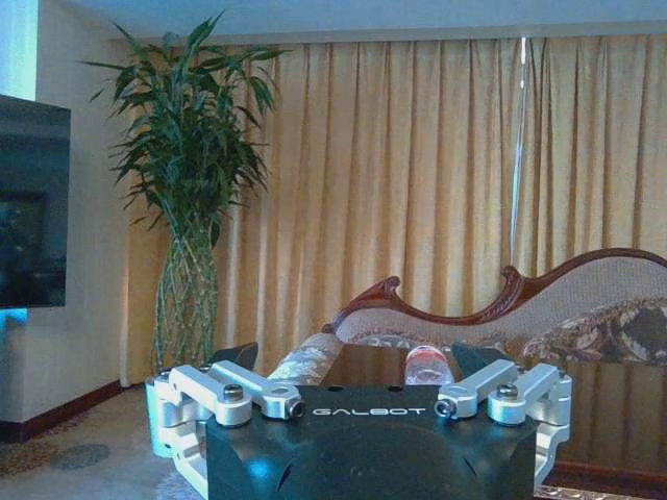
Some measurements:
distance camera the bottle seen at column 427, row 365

About 56 centimeters from the camera.

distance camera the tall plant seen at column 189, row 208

About 200 centimeters from the camera.

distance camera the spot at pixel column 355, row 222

About 260 centimeters from the camera.

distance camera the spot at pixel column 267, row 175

About 258 centimeters from the camera.

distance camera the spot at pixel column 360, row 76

About 260 centimeters from the camera.

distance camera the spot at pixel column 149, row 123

About 193 centimeters from the camera.

